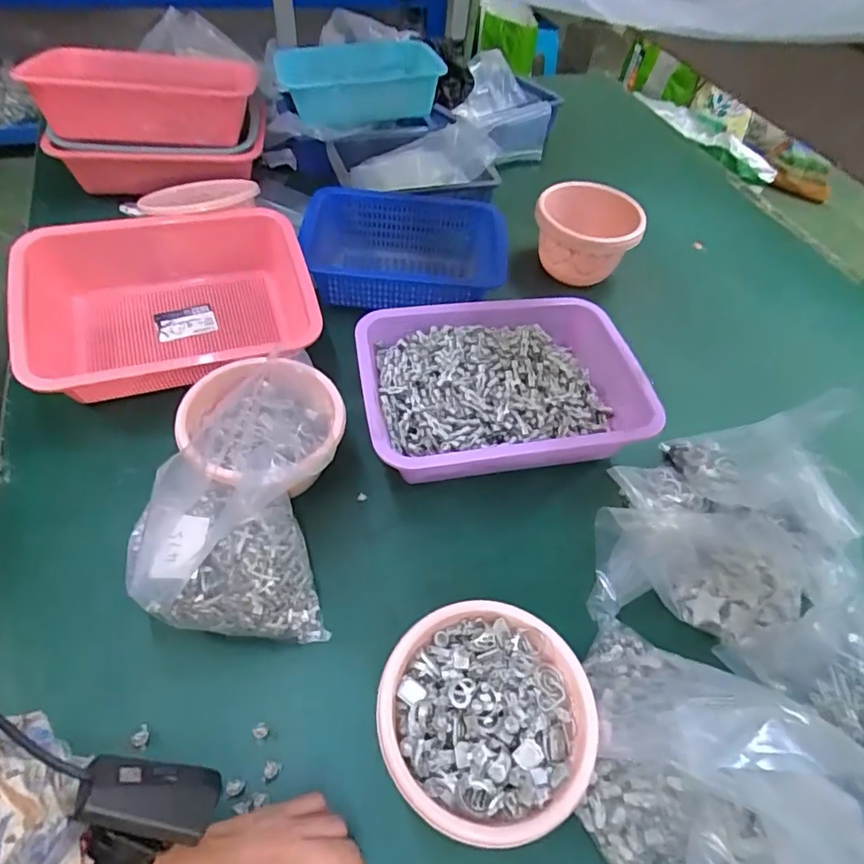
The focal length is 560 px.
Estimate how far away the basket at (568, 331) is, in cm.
63.3
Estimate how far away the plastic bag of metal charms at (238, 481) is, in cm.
52.0
